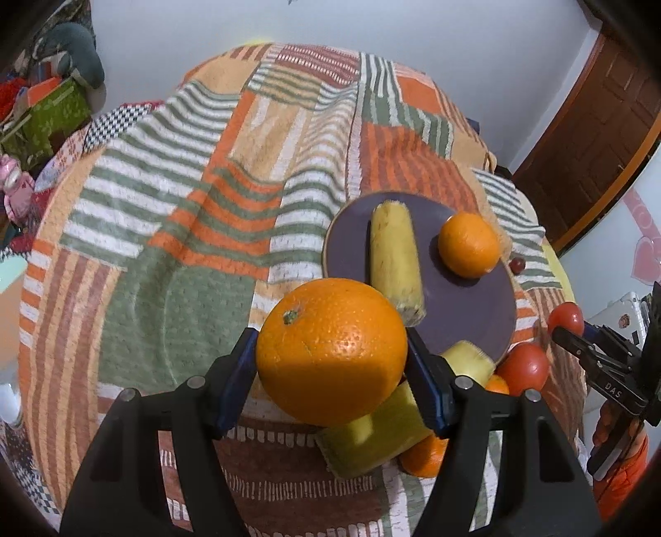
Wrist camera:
The spot at (x=307, y=156) lies at roughly 25.3 centimetres from the camera.
The estimated distance from the spot at (x=357, y=426) to the spot at (x=307, y=156) is 24.8 centimetres.
From the camera's viewpoint, the closer of the spot at (x=530, y=135) and the spot at (x=297, y=336) is the spot at (x=297, y=336).
The estimated depth of the spot at (x=357, y=426) from the camera is 11.6 centimetres.
